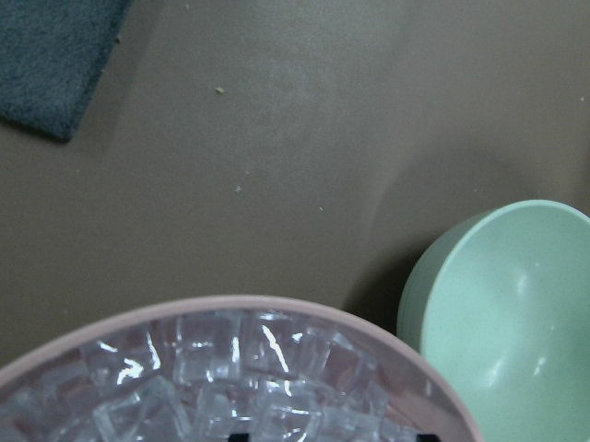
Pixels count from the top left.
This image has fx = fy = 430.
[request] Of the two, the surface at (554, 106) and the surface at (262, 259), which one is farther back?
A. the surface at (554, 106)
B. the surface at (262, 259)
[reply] A.
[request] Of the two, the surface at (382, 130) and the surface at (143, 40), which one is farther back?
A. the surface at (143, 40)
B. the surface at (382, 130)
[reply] B.
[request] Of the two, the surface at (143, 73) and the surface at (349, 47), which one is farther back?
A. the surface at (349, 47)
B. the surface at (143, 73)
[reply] A.
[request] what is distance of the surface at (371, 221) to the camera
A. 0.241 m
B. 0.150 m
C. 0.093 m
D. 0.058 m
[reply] A.
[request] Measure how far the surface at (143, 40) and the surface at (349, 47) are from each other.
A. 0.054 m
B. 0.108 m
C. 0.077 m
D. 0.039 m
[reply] B.
